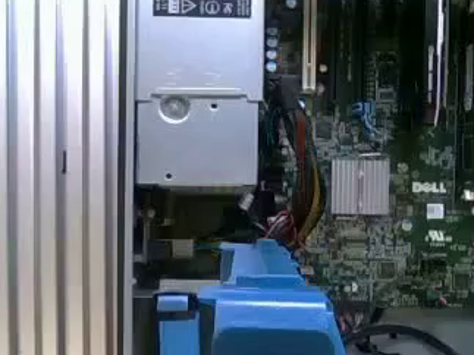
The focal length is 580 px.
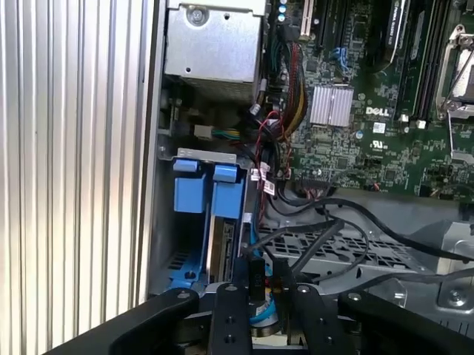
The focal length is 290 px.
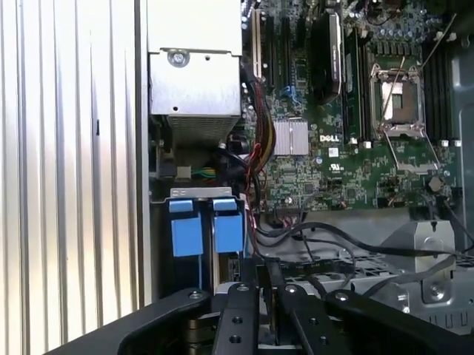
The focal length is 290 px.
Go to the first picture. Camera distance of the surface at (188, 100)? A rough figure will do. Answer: 304 mm
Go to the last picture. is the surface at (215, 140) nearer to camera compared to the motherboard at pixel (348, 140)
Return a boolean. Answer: true
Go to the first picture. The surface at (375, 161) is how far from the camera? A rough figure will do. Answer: 445 mm
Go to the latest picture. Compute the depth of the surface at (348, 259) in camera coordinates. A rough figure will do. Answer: 362 mm
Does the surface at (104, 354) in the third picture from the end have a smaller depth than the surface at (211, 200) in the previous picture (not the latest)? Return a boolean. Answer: false
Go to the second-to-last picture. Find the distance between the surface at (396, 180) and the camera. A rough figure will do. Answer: 347 mm
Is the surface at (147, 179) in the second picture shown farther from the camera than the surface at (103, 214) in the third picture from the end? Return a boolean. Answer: false
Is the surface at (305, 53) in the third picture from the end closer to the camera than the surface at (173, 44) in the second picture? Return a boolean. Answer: false
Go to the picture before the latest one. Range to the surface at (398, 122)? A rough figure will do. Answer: 336 mm
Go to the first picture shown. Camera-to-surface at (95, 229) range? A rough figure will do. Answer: 464 mm
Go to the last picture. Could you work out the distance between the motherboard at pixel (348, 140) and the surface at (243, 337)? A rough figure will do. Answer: 336 mm
